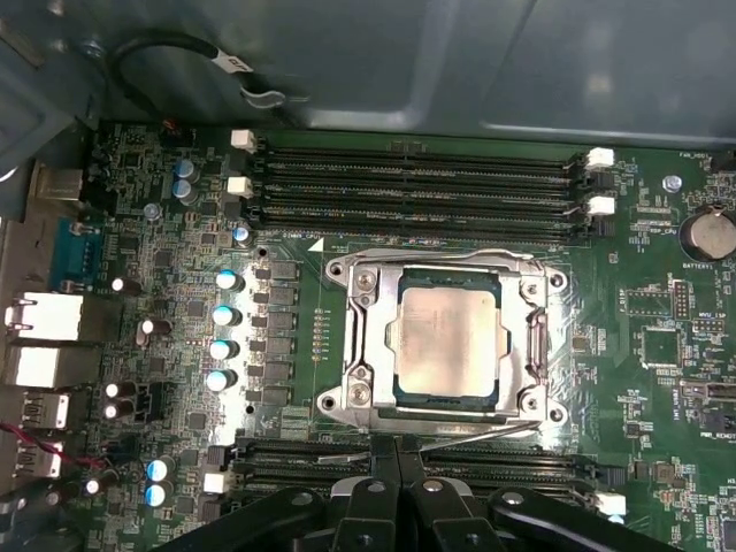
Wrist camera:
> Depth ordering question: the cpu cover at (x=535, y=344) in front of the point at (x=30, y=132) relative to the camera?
No.
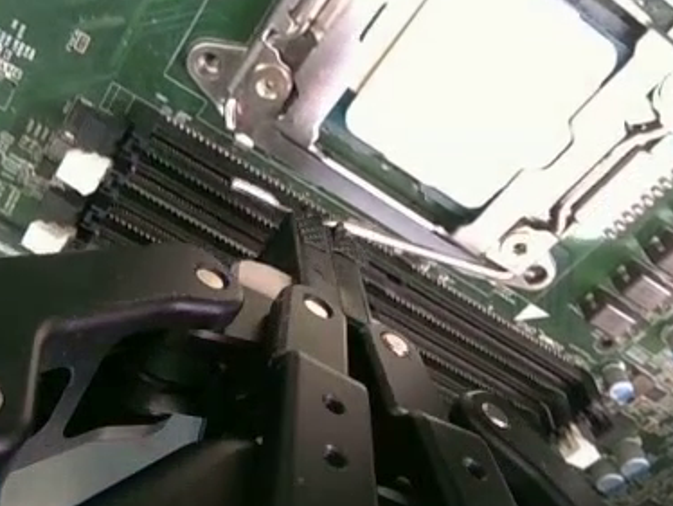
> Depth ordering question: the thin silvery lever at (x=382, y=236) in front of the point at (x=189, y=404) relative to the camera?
No.
